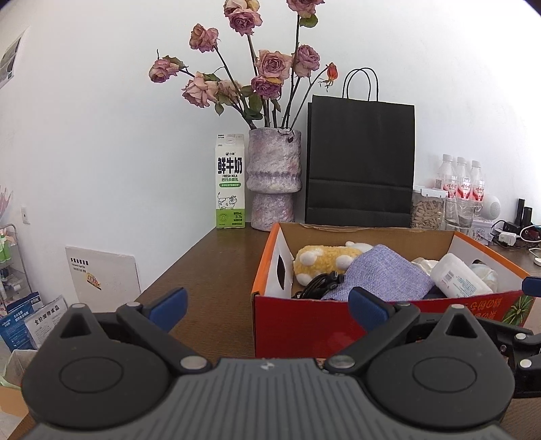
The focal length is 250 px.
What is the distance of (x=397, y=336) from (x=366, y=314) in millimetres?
42

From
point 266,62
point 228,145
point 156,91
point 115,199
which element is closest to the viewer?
point 266,62

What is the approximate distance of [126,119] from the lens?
68.3 centimetres

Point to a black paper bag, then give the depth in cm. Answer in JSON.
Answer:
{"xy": [360, 166], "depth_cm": 53.9}

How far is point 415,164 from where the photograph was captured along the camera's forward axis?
61.3cm

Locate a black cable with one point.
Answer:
(318, 288)

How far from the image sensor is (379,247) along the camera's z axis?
316 mm

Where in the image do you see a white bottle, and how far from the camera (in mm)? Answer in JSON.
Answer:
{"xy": [460, 278], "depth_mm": 213}

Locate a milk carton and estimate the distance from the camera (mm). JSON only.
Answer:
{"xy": [231, 183], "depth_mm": 600}

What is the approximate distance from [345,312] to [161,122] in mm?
734

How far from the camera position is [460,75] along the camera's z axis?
1.682 ft

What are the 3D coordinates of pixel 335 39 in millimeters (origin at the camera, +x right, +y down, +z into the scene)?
(189, -525, 551)

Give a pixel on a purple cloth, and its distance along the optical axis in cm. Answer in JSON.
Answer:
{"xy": [382, 274], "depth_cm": 25.7}

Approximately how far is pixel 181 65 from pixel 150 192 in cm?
40.9

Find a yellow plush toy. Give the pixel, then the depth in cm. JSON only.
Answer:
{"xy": [321, 261], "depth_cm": 32.0}

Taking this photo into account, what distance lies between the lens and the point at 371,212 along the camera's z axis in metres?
0.555

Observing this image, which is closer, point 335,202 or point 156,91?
point 335,202

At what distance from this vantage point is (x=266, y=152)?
54.6 centimetres

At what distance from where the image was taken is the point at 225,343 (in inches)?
8.97

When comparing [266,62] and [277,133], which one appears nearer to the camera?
[266,62]

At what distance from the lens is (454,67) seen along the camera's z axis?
1.667ft

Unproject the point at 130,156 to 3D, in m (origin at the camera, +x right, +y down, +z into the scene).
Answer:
(-0.449, -0.229, 0.713)

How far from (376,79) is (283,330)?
682 millimetres
